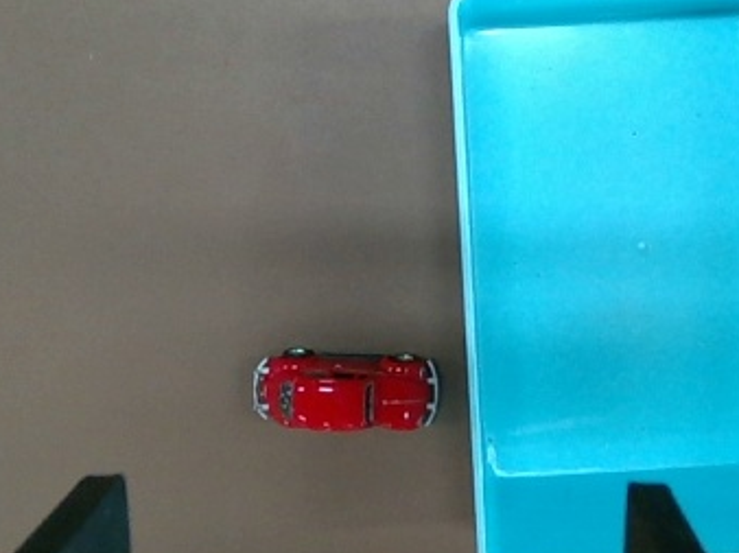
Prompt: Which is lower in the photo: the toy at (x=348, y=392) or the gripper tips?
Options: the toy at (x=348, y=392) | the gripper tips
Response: the gripper tips

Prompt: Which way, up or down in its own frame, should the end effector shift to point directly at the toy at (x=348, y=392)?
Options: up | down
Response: down

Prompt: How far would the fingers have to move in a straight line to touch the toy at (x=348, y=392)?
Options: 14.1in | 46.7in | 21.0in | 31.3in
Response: 14.1in

